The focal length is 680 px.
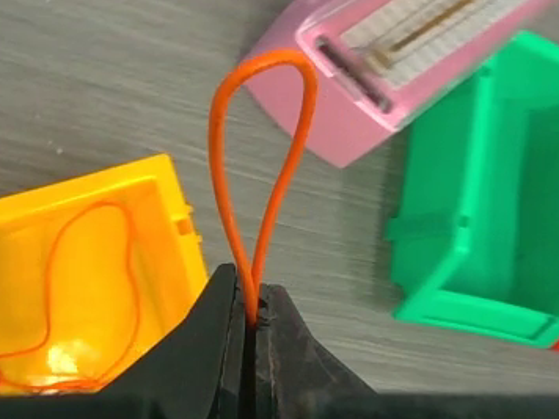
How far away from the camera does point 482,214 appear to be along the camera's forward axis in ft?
1.561

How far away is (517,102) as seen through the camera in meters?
0.486

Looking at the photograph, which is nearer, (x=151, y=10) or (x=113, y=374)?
(x=113, y=374)

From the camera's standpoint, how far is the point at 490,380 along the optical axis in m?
0.466

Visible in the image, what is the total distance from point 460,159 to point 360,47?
8.8 centimetres

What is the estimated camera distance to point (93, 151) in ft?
1.219

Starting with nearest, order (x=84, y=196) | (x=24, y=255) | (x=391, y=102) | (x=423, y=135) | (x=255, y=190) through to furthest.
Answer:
(x=84, y=196) → (x=24, y=255) → (x=391, y=102) → (x=255, y=190) → (x=423, y=135)

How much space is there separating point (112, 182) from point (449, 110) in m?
0.217

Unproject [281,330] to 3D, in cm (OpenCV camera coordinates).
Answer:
(0.0, 1.9, 10.7)

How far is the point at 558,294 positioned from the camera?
1.437ft

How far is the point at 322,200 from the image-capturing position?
42.8 cm

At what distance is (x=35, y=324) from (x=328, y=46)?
213mm

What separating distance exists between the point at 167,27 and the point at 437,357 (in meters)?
0.271

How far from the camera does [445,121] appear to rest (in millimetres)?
415

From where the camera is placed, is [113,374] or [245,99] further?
[245,99]

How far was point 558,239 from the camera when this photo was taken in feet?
1.474

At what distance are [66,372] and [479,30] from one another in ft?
0.871

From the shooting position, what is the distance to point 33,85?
1.189ft

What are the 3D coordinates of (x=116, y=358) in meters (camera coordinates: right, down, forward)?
(-0.087, 0.080, 0.363)

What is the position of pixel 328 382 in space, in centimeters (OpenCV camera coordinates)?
(0.6, 2.2, 8.7)

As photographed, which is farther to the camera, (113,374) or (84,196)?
(113,374)

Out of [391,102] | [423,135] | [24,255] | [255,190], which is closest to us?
[24,255]

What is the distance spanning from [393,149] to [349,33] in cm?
12.2
